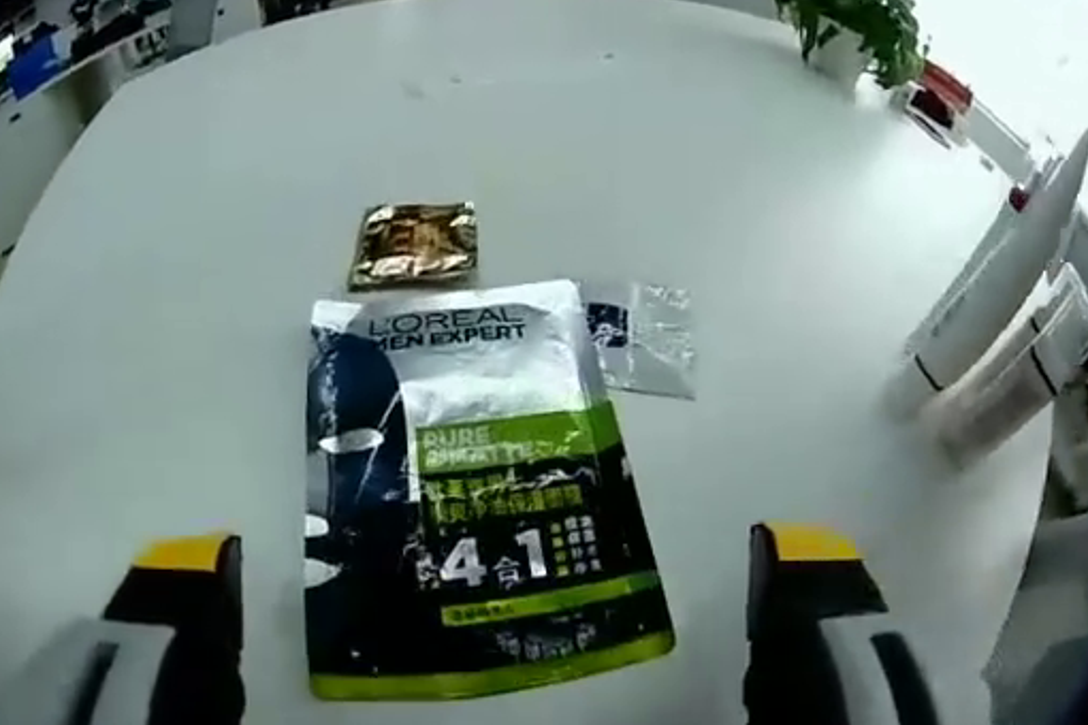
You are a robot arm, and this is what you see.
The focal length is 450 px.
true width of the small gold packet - 6 cm
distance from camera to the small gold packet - 23 cm
